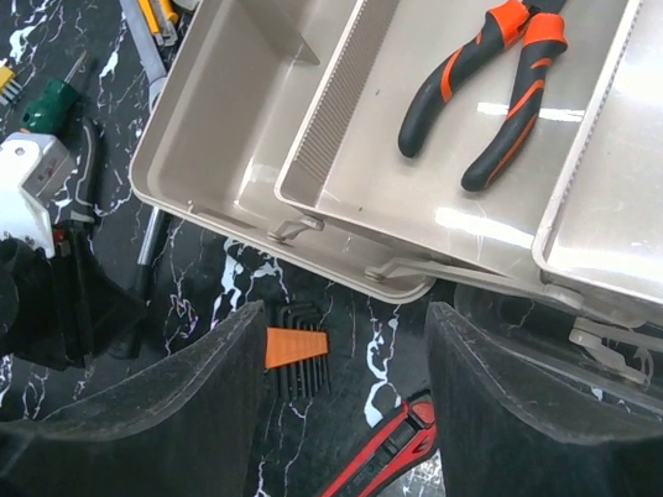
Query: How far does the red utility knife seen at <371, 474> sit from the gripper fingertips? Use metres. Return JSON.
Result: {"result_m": 0.263}
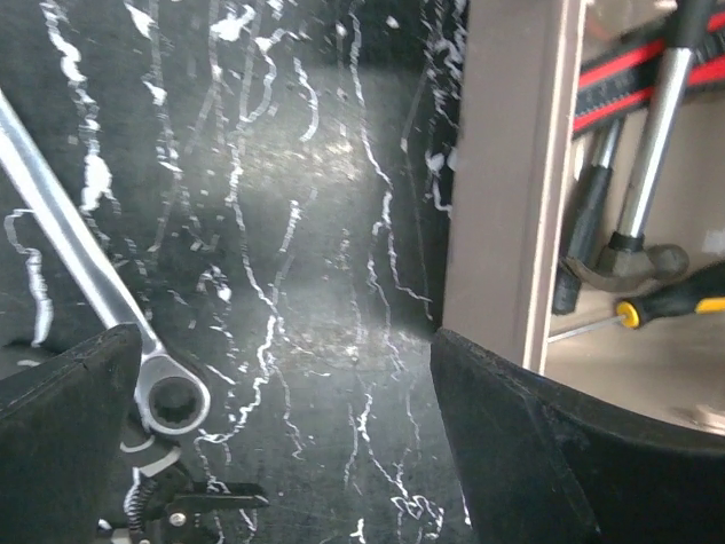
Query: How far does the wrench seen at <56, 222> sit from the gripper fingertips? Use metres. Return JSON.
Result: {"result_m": 0.152}
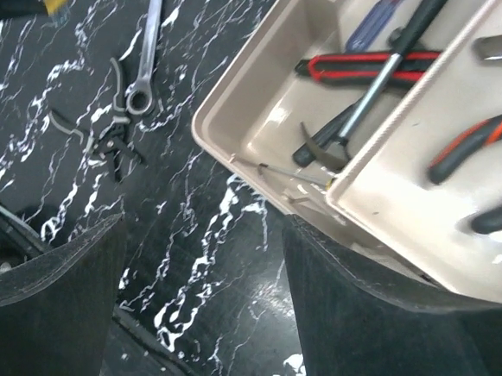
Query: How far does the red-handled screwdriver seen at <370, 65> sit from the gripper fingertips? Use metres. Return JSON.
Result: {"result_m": 0.292}
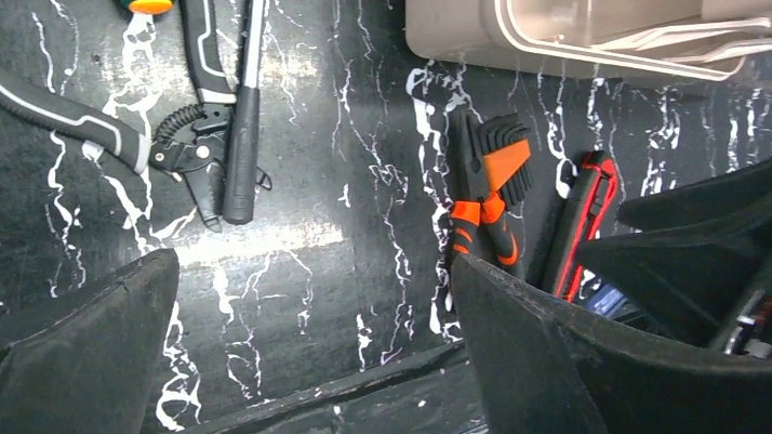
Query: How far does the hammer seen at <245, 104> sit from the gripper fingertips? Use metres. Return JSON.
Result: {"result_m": 0.153}
